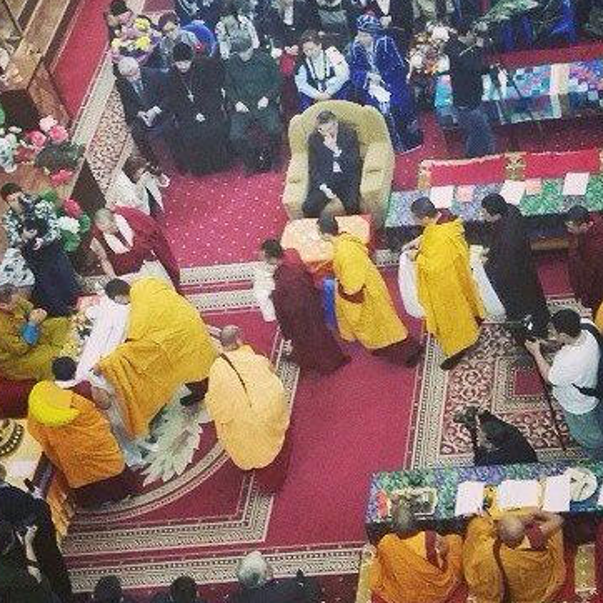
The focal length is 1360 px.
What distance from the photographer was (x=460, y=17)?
13.2 metres

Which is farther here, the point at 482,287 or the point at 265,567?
the point at 482,287

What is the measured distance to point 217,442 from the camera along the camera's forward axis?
10621 mm

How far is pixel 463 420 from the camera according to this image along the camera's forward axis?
29.8ft

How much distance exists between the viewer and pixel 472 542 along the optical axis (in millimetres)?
8391

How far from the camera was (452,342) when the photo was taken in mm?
10403

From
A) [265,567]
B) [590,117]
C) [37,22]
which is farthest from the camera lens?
[37,22]

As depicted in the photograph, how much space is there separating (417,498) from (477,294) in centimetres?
194

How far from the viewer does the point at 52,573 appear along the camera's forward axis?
959 cm

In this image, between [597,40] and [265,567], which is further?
[597,40]

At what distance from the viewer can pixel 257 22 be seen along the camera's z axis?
13.8 meters

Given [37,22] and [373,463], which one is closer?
[373,463]

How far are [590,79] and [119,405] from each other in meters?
5.12

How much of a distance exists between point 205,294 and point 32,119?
288 cm

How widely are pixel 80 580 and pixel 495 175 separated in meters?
4.69

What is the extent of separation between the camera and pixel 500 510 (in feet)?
28.5

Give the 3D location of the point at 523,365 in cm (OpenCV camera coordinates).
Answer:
(170, 49, 1045)

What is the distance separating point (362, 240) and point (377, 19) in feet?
9.85

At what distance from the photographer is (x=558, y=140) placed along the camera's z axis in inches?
486

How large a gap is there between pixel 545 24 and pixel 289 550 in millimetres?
6111

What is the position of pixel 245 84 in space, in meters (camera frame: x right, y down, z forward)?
(-0.53, -2.07, 12.90)

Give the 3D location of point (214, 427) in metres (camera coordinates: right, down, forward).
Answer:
(-0.68, 0.98, 10.73)

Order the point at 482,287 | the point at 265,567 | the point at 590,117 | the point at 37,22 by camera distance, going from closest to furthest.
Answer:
1. the point at 265,567
2. the point at 482,287
3. the point at 590,117
4. the point at 37,22
